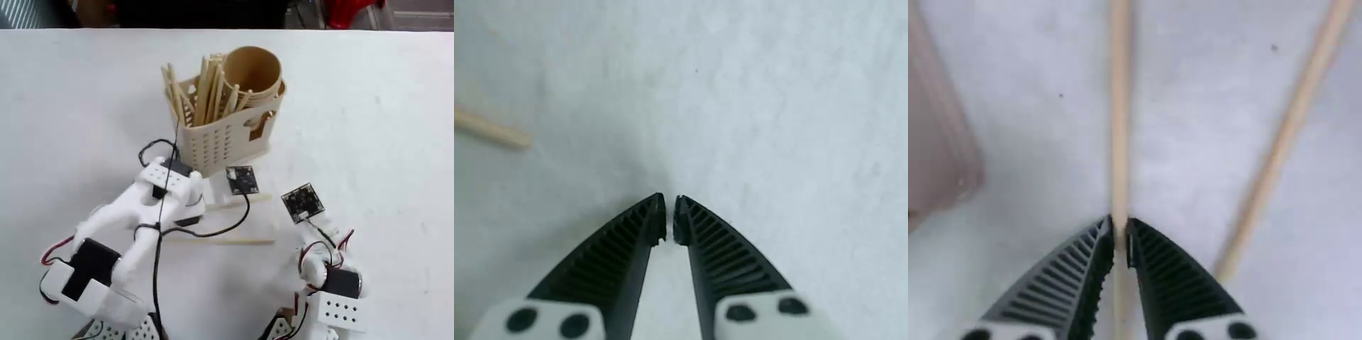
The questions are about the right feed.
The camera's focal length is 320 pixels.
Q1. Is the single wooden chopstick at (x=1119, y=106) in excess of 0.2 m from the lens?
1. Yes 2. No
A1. 2.

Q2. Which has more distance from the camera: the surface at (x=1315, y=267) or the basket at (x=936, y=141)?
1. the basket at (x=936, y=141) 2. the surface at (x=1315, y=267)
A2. 2.

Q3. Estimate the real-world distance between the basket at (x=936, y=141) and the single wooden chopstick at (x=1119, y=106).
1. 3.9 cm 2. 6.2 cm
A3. 2.

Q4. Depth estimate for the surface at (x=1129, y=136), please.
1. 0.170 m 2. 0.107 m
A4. 2.

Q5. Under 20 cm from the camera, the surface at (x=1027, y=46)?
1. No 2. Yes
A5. 2.

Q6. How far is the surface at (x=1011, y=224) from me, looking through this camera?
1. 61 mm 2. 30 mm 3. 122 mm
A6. 3.

